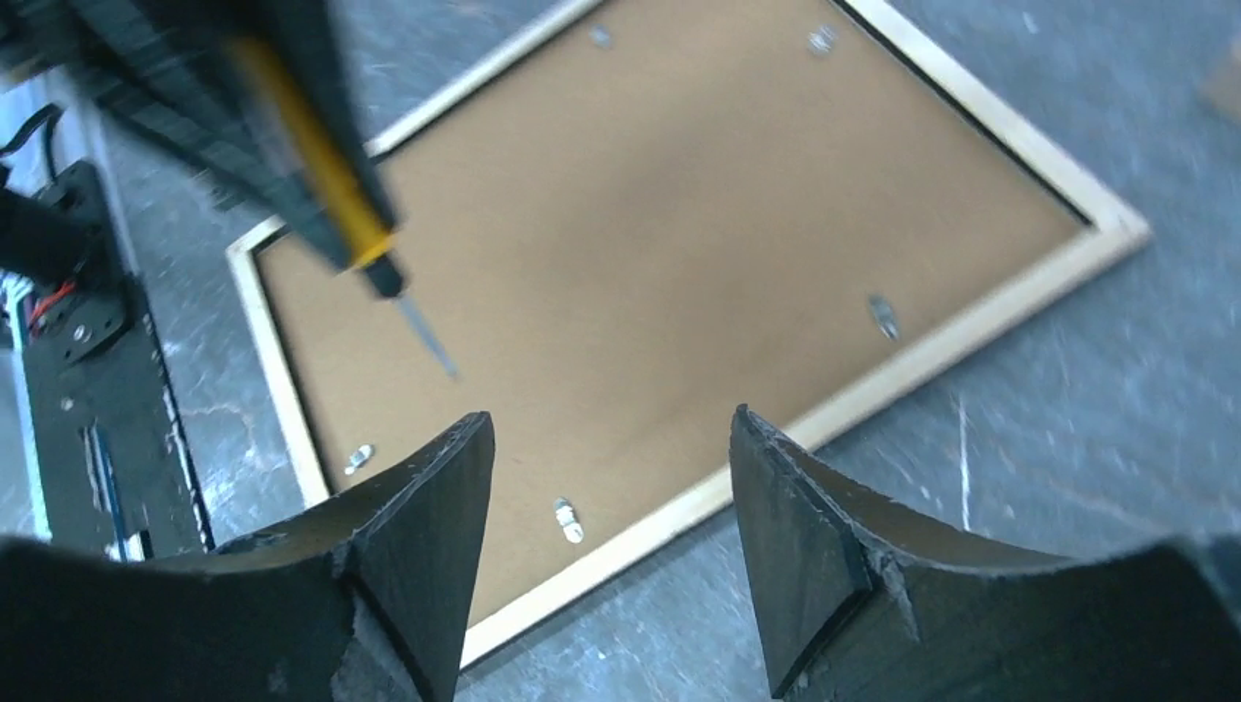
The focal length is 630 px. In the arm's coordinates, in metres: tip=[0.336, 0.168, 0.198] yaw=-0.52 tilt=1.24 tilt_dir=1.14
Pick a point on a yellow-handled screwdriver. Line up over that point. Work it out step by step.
Yellow-handled screwdriver: at (330, 174)
Spot straight below the gripper: (702, 503)
Gap right in the picture ≈ -0.083 m
Gap up in the picture ≈ 0.077 m
Picture right, in the arm's axes = (cos(yaw), sin(yaw)) = (cos(-0.52), sin(-0.52)) = (0.868, -0.497)
Picture up, in the arm's axes = (-sin(yaw), cos(yaw)) = (0.497, 0.868)
Move = gap right × picture right + gap up × picture up = -0.083 × (0.868, -0.497) + 0.077 × (0.497, 0.868) = (-0.034, 0.108) m
New position = tip + move = (0.336, 0.168) + (-0.034, 0.108) = (0.302, 0.276) m
Distance to move = √((-0.034)² + 0.108²) = 0.113 m
Lined up before moving (within 0.02 m)? 0.113 ≥ 0.02, so no
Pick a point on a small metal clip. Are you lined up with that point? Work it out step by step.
Small metal clip: at (567, 518)
Spot straight below the gripper: (702, 503)
Gap right in the picture ≈ -0.072 m
Gap up in the picture ≈ -0.005 m
Picture right, in the arm's axes = (cos(yaw), sin(yaw)) = (cos(-0.52), sin(-0.52)) = (0.868, -0.497)
Picture up, in the arm's axes = (-sin(yaw), cos(yaw)) = (0.497, 0.868)
Move = gap right × picture right + gap up × picture up = -0.072 × (0.868, -0.497) + (-0.005) × (0.497, 0.868) = (-0.065, 0.031) m
New position = tip + move = (0.336, 0.168) + (-0.065, 0.031) = (0.271, 0.199) m
Distance to move = √((-0.065)² + 0.031²) = 0.072 m
Lined up (within 0.02 m)? 0.072 ≥ 0.02, so no
